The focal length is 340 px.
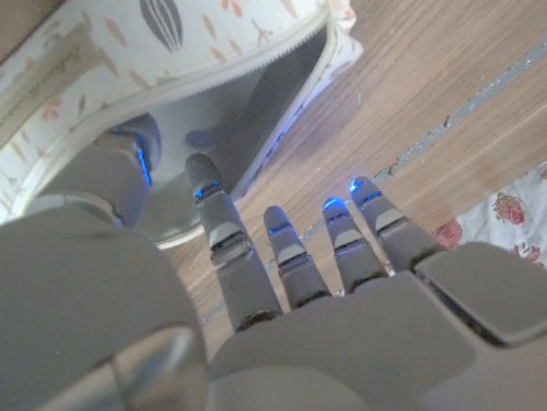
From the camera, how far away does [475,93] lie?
0.245m

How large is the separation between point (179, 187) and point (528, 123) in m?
0.328

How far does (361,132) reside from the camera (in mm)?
242

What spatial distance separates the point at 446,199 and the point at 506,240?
111 millimetres

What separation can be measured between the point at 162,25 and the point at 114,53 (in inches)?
0.76

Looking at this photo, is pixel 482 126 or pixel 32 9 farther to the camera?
pixel 482 126

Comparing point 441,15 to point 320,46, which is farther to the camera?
point 441,15

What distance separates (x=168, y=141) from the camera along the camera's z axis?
0.585 feet

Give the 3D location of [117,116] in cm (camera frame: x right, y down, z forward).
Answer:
(-5.3, -2.8, 12.4)

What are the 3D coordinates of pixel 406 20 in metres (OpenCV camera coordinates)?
(0.070, -0.088, 0.174)

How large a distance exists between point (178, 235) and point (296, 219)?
15.4 centimetres

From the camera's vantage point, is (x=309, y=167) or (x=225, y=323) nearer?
(x=309, y=167)

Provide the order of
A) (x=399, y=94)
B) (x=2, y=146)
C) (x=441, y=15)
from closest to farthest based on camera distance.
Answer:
(x=2, y=146), (x=441, y=15), (x=399, y=94)

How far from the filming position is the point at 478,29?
19.4cm

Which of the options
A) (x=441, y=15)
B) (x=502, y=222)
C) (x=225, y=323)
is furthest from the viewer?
(x=225, y=323)

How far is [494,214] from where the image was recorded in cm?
44.6

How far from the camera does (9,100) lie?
137mm

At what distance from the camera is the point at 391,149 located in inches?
10.70

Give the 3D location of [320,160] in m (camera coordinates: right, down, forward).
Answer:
(0.036, -0.031, 0.253)

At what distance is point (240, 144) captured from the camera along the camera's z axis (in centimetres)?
17.4

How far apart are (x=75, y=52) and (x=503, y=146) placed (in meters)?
0.372

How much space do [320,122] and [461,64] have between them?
99 mm

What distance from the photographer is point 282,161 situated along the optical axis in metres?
0.240
